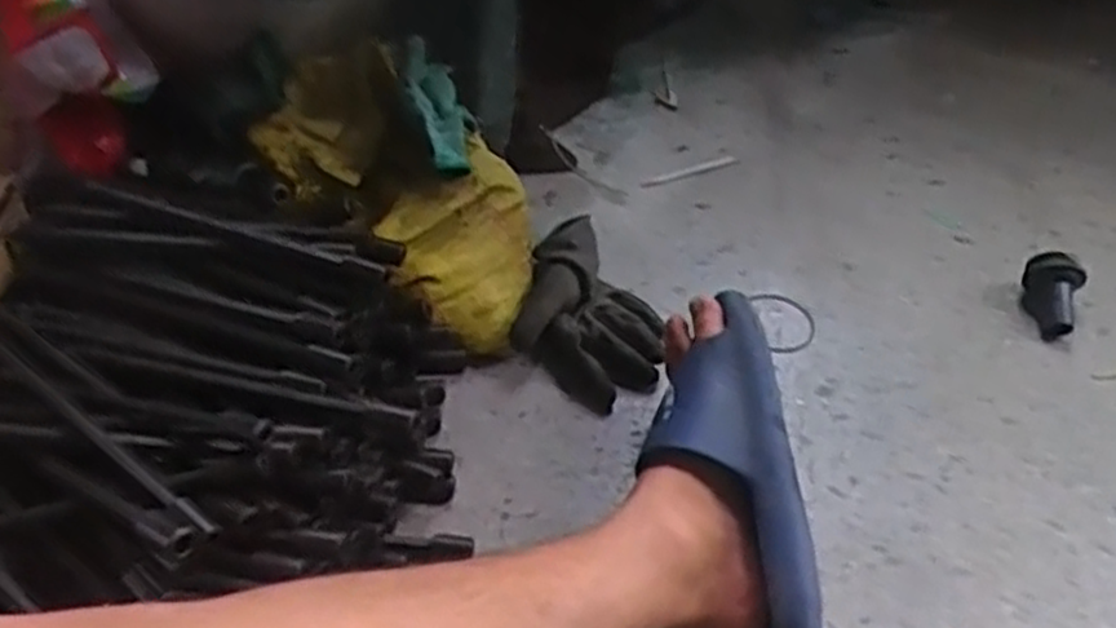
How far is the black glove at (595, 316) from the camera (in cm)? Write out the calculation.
Edges: (543, 239), (649, 393)
Real span ≈ 16.3 cm
Span in the image = √((649 - 543)² + (393 - 239)²) = 187 px
Focal length ≈ 980 px
Distance = focal length × real span / span in the image = 980 × 16.3 / 187 = 85.4 cm
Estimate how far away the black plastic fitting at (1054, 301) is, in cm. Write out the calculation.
Edges: (1052, 251), (1052, 341)
Real span ≈ 8.2 cm
Span in the image = 341 - 251 = 90 px
Distance = focal length × real span / span in the image = 980 × 8.2 / 90 = 89.3 cm
